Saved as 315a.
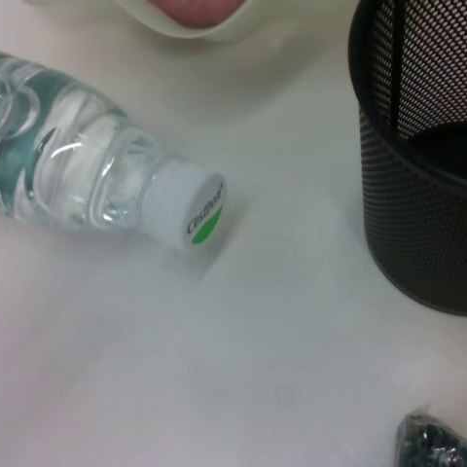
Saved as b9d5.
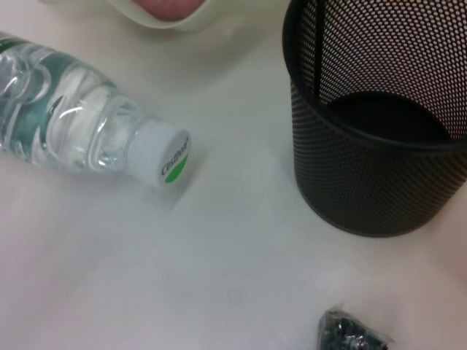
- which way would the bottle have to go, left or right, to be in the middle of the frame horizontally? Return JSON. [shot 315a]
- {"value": "right"}
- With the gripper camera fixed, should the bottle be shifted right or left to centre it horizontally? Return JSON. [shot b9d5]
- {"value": "right"}
